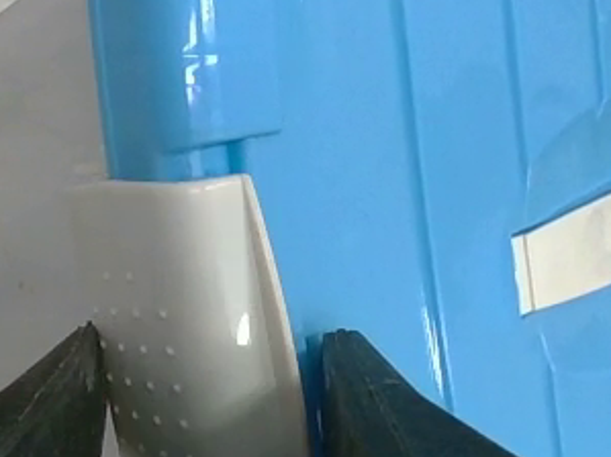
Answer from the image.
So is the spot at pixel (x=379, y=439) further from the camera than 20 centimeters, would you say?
no
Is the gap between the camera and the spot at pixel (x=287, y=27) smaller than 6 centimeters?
no
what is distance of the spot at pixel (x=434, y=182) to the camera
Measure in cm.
17.1 centimeters
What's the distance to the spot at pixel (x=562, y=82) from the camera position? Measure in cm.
21.1 centimeters
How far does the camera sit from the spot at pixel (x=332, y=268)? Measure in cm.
14.6 centimeters
